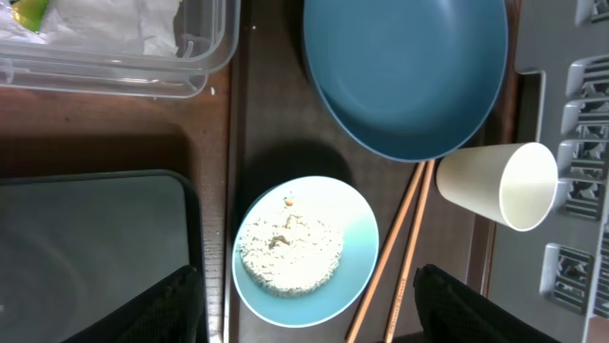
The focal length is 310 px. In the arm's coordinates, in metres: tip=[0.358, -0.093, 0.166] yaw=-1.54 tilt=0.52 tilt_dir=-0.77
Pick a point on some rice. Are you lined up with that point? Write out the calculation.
Rice: at (290, 244)
Going straight down, the gripper lands at: (224, 192)
Offset right in the picture ≈ 0.054 m
Offset up in the picture ≈ -0.047 m
Picture right, in the arm's axes = (cos(yaw), sin(yaw)) = (cos(-1.54), sin(-1.54)) = (0.031, -1.000)
Picture up, in the arm's axes = (-sin(yaw), cos(yaw)) = (1.000, 0.031)
Move = offset right · picture right + offset up · picture up = 0.054 · (0.031, -1.000) + (-0.047) · (1.000, 0.031) = (-0.045, -0.055) m
Goal = tip + move = (0.358, -0.093) + (-0.045, -0.055) = (0.313, -0.148) m
Distance to move = √((-0.045)² + (-0.055)²) = 0.071 m
Lined up (within 0.02 m)? 0.071 ≥ 0.02, so no
